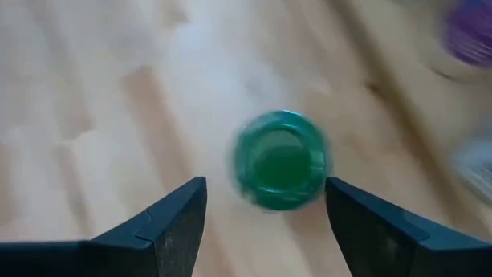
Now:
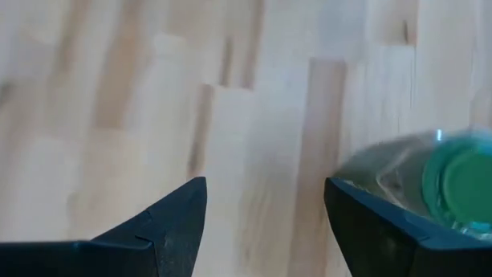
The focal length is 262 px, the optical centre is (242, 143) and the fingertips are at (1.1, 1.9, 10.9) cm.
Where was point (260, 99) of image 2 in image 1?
[107, 136]
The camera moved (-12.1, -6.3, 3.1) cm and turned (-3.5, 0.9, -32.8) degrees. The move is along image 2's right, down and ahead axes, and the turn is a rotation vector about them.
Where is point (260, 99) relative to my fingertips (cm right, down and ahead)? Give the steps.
In image 1: (107, 136)
Lens distortion: small
Without the rotation = (107, 136) rotated by (3.5, -0.9, 32.8) degrees = (131, 46)
Disparity in x = 131 - 260 = -129 px
Pixels from centre = 131 - 242 = -111 px
Depth = (focal length * move right - pixels from centre * move ahead) / disparity = (262 * (-12.1) - (-111) * 3.1) / (-129) = (-3170.2 - (-344.1)) / (-129) = -2826.1 / (-129) = 21.9 cm
Right of the camera = (x - centre x) * depth / focal length = (260 - 242) * 21.9 / 262 = 1.5 cm
Down from the camera = (y - centre y) * depth / focal length = (99 - 143) * 21.9 / 262 = -3.7 cm
Offset = (right, down, depth) - fingertips = (1.5, -3.7, 21.9) - (1.1, 1.9, 10.9) = (0.4, -5.6, 11.0) cm
Between the fingers? no
